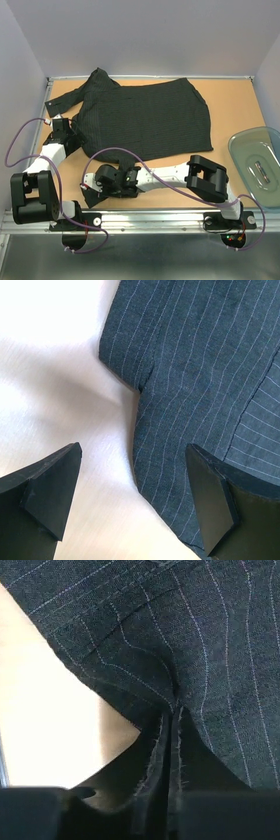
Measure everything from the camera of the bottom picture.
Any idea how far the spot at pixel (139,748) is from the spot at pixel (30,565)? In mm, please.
approx 74 mm
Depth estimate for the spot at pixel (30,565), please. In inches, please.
Estimated at 5.3 in.
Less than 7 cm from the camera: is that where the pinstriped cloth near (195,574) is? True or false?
false
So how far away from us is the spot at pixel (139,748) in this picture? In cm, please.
It's about 10.4 cm away.
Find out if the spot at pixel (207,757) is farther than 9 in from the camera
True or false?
false
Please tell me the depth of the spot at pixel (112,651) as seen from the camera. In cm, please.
Estimated at 14.3 cm.
